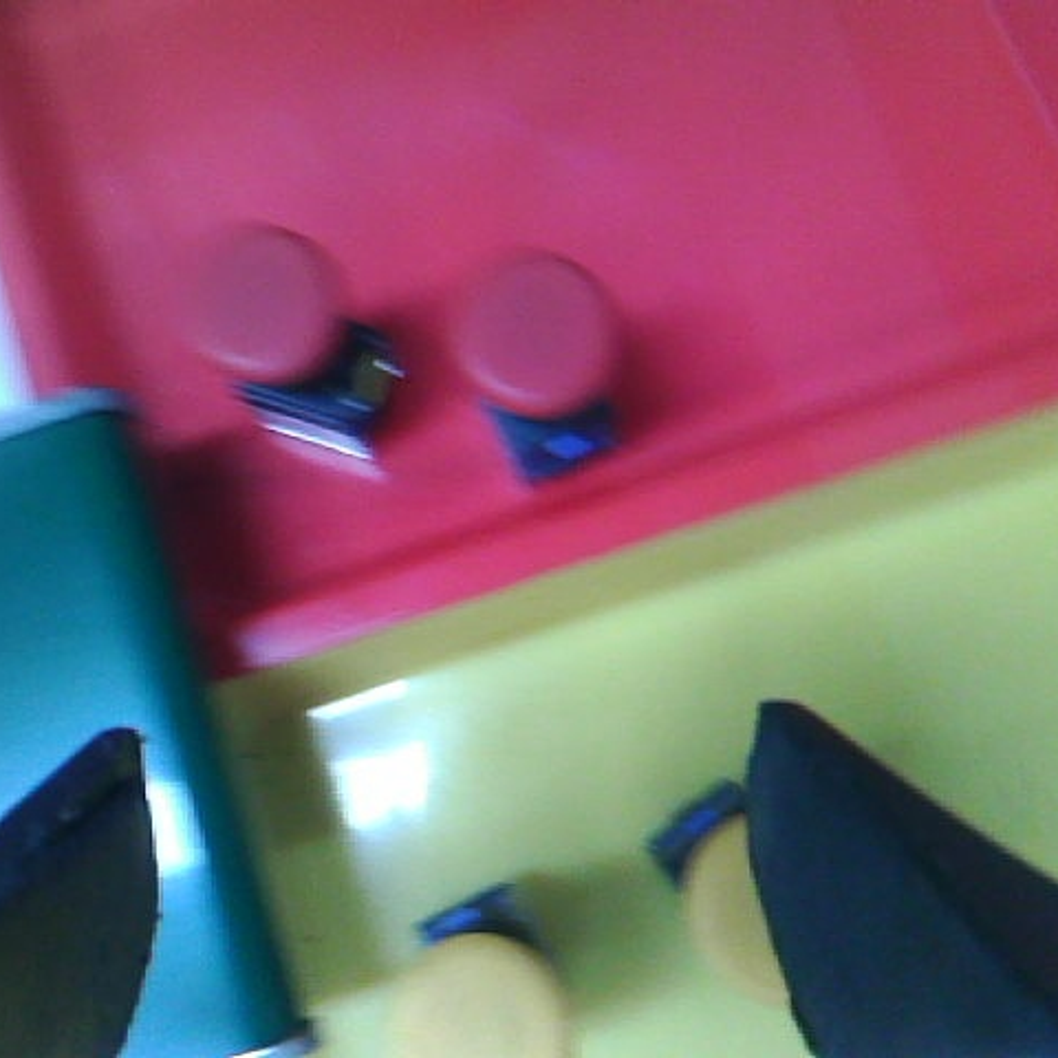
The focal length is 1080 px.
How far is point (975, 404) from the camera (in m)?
0.282
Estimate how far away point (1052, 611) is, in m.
0.300
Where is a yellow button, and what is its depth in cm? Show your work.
Position in the image: (481, 997)
Edge pixels: (397, 996), (563, 996)
Span in pixels = 563 - 397 = 166 px
Actual span ≈ 3.4 cm
Distance = focal length · actual span / span in pixels = 1080 · 3.4 / 166 = 22.1 cm
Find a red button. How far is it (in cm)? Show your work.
Position in the image: (536, 340)
Edge pixels: (536, 254), (536, 417)
Span in pixels = 417 - 254 = 163 px
Actual span ≈ 3.8 cm
Distance = focal length · actual span / span in pixels = 1080 · 3.8 / 163 = 25.2 cm
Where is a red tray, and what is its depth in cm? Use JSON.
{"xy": [858, 219], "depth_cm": 32.3}
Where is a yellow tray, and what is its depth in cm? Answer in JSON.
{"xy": [953, 600], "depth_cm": 30.3}
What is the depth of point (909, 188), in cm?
32.4
